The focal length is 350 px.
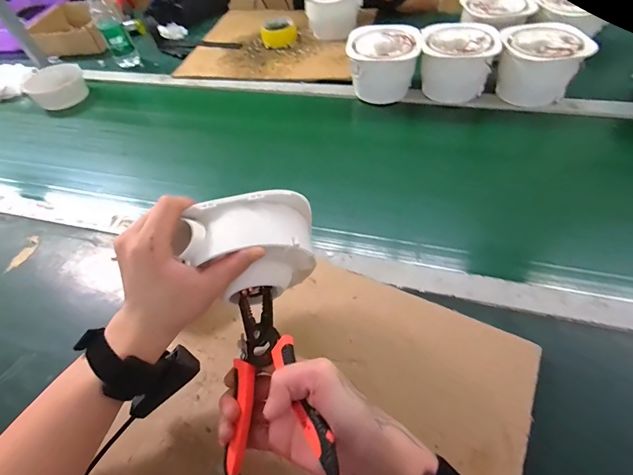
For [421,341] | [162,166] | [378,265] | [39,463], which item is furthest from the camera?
[162,166]

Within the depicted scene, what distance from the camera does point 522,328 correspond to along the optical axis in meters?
0.43

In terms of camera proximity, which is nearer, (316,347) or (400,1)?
(316,347)

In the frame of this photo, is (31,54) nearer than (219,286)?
No

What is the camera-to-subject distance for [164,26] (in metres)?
1.01

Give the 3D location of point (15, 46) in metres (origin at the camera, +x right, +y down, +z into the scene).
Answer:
(-0.925, -0.587, 1.081)

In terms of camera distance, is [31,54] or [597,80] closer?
[597,80]

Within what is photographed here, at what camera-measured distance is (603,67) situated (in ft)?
2.36

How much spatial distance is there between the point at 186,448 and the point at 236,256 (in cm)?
22.6

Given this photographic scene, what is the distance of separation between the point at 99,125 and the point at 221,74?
29.8 centimetres

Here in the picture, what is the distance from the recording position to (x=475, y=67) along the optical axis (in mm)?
642

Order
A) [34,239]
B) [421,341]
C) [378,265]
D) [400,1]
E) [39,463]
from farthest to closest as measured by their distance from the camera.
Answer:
[400,1]
[34,239]
[378,265]
[421,341]
[39,463]

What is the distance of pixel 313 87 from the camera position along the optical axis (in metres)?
0.79

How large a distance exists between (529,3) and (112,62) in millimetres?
1012

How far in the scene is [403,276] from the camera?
475 mm

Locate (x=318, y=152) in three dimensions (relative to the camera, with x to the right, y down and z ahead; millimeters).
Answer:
(4, -168, 697)

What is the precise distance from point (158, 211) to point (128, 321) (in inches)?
4.06

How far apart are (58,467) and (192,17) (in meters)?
1.17

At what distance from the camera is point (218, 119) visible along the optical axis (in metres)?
0.73

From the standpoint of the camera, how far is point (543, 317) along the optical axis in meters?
0.42

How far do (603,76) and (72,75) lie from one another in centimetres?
118.6

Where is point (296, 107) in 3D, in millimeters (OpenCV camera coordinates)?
(-41, -264, 713)

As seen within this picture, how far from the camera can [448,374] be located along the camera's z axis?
378 mm
